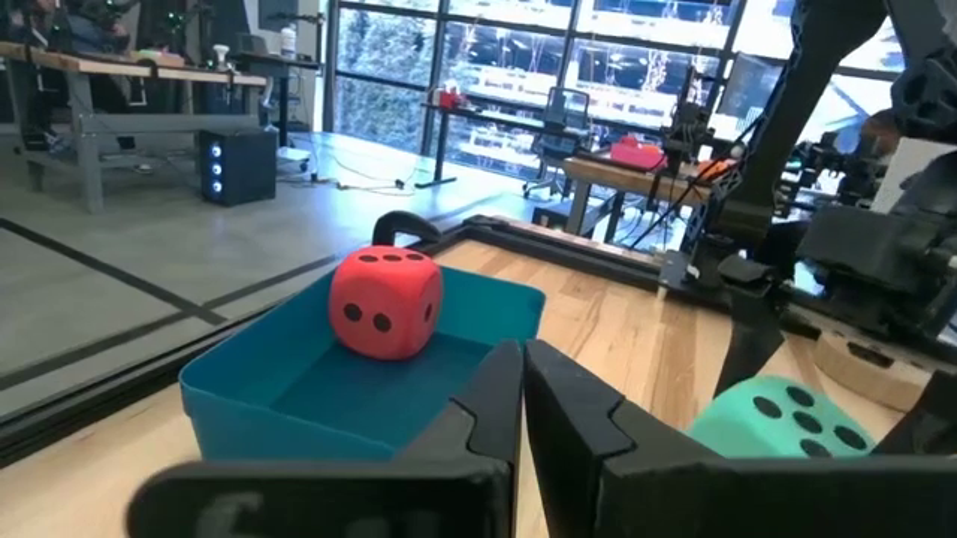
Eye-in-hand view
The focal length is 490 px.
[request] Which way must the red die at (x=386, y=278) move to reach the turquoise die at (x=769, y=419), left or right?
[reply] Right
[request] Which vertical direction in the frame gets the turquoise die at (x=769, y=419) over to the red die at (x=386, y=278)?
[reply] Up
[request] With the gripper camera view in mind, would the red die at (x=386, y=278) be narrower than 43 millimeters? Reply YES or NO.
[reply] NO
